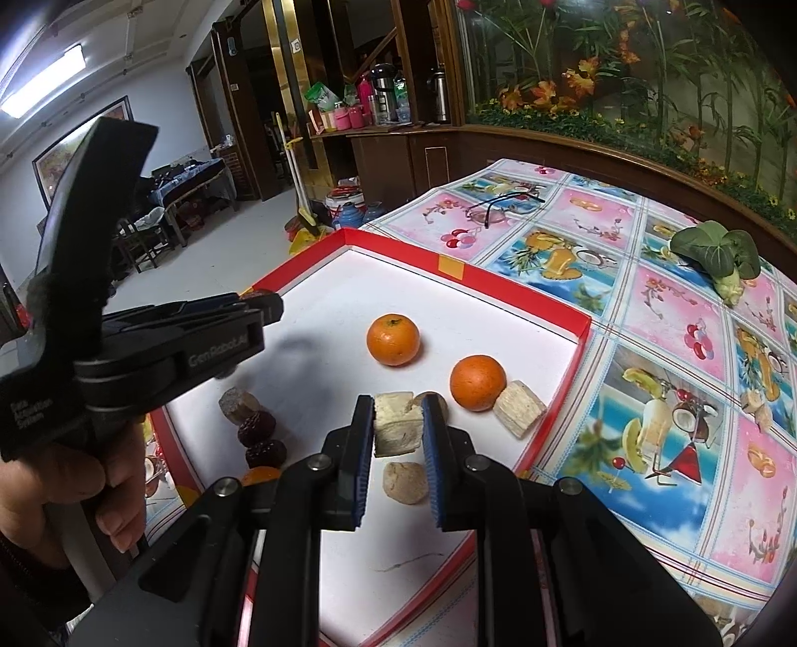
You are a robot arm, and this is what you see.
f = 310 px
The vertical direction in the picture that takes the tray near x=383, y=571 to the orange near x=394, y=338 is up.
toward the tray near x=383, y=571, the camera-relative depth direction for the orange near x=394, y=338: closer
